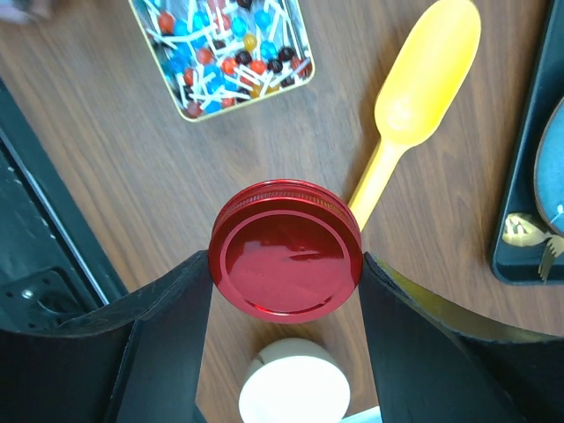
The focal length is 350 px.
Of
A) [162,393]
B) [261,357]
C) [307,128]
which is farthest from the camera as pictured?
[261,357]

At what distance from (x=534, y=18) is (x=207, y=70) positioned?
0.314 m

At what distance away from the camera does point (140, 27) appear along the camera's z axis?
283 millimetres

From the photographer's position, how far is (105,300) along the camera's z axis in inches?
15.30

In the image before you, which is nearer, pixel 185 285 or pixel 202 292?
pixel 185 285

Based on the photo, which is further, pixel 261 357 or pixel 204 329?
pixel 261 357

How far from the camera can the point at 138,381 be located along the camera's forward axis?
2.95 inches

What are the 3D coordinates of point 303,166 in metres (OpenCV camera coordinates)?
(0.015, -0.050, 0.351)

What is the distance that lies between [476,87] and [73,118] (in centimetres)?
38.8

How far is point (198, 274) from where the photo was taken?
0.123 meters

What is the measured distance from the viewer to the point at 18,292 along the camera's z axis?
0.349 m

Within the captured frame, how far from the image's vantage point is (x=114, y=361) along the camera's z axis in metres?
0.065

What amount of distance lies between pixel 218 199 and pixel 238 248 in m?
0.226

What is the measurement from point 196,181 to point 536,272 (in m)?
0.400

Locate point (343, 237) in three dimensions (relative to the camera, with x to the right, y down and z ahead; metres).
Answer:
(0.020, 0.008, 0.131)

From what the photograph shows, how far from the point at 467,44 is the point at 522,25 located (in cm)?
10.4

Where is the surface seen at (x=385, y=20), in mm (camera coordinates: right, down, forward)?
(89, -181, 316)

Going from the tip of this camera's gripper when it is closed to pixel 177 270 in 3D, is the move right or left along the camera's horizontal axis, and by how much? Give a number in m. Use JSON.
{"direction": "left", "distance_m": 0.037}

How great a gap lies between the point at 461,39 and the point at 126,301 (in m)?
0.308

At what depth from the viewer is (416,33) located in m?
0.279

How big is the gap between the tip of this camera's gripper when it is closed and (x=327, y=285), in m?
0.021

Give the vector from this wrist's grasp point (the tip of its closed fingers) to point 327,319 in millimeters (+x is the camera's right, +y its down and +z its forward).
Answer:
(47, 104, 262)

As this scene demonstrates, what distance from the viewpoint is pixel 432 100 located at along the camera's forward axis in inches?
11.79

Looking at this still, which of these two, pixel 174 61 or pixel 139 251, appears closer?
pixel 174 61

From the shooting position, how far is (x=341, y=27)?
0.314 m

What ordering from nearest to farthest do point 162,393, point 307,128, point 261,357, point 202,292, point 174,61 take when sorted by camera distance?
point 162,393 → point 202,292 → point 174,61 → point 307,128 → point 261,357

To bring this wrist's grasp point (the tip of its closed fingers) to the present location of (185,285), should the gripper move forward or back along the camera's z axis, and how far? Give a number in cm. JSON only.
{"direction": "back", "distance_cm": 4.3}
